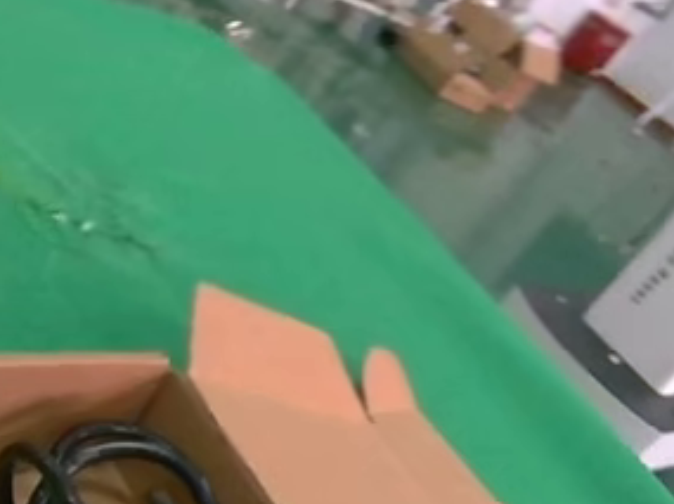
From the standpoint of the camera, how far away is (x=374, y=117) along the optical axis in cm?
402.3

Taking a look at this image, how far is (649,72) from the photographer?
6.993 m

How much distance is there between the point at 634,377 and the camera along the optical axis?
7.687 feet

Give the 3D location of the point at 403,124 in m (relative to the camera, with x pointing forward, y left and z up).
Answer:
(4.154, -0.275, 0.549)

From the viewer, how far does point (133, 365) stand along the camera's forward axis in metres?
0.333

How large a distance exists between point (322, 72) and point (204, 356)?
3854 millimetres

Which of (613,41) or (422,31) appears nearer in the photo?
(422,31)

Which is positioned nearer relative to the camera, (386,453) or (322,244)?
(386,453)

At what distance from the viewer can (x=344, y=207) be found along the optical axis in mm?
737

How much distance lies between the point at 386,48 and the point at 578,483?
4.702 meters

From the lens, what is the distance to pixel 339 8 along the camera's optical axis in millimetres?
5250

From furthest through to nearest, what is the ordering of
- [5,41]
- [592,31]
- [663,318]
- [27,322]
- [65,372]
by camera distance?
1. [592,31]
2. [663,318]
3. [5,41]
4. [27,322]
5. [65,372]

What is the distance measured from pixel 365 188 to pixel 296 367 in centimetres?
37.3

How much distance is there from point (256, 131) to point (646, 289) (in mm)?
1791

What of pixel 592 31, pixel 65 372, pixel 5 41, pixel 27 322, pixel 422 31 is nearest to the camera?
pixel 65 372

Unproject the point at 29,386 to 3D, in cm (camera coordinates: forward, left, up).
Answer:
(30.3, 10.4, -4.6)

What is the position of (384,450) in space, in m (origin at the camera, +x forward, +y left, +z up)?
(0.477, -0.023, -0.102)

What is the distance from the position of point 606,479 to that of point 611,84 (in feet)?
22.589

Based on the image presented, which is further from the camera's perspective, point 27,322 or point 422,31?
point 422,31

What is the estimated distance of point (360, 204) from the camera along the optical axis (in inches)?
29.92

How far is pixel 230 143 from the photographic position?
0.708 meters

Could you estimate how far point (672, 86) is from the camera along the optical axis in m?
6.896

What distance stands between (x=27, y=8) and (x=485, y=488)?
479mm
